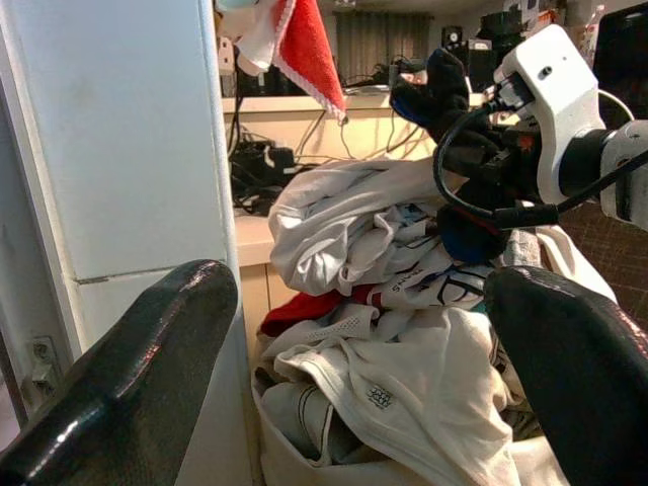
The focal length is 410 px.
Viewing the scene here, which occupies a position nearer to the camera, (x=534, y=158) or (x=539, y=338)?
(x=539, y=338)

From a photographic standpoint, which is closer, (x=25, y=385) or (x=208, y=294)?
(x=208, y=294)

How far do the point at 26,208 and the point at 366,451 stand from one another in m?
0.298

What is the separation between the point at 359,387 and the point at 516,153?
0.204 m

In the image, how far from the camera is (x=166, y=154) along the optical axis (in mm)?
326

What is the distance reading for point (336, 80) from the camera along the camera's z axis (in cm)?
48.1

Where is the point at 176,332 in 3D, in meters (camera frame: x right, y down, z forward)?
(-0.026, 0.015, 0.071)

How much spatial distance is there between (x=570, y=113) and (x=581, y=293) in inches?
8.88

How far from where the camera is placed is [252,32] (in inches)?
16.80

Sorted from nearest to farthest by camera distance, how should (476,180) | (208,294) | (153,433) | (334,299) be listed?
(153,433), (208,294), (476,180), (334,299)

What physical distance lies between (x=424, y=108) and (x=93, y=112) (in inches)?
10.63

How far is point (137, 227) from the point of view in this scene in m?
0.330

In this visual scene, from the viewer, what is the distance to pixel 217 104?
334mm

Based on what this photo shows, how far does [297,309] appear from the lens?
39.0cm

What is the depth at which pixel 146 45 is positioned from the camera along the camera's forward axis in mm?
301

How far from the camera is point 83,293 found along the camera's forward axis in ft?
1.073

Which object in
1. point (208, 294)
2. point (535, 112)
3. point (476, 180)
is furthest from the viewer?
point (476, 180)

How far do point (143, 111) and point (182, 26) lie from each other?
0.232 ft

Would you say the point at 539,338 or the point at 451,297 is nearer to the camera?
the point at 539,338

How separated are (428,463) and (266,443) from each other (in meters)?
0.159

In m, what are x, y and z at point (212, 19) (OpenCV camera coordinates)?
(-0.090, -0.177, 0.320)

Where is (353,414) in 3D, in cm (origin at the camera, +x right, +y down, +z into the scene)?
(2.0, 12.4, 30.2)

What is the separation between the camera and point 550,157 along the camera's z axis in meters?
0.263
